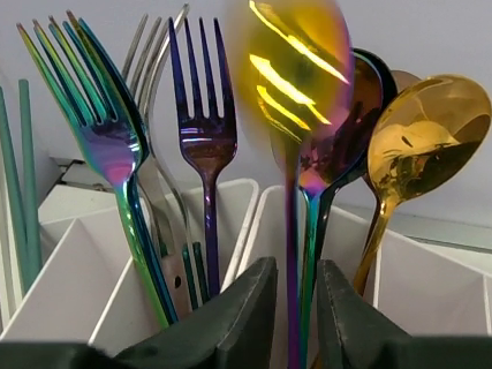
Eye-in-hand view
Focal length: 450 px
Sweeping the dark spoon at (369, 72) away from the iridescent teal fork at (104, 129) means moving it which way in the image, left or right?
right

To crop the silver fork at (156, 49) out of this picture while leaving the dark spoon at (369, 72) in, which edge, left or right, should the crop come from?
left

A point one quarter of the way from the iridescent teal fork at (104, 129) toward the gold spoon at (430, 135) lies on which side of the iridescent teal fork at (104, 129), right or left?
right

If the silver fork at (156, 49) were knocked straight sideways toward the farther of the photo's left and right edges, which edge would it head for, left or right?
right

